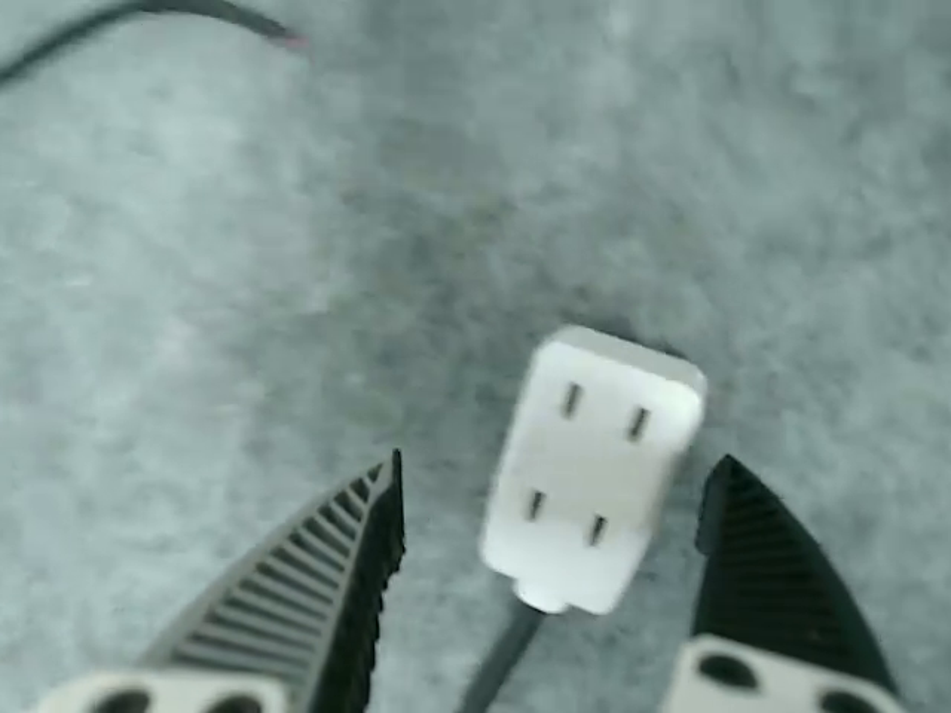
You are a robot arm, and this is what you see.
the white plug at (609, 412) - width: 1 inch
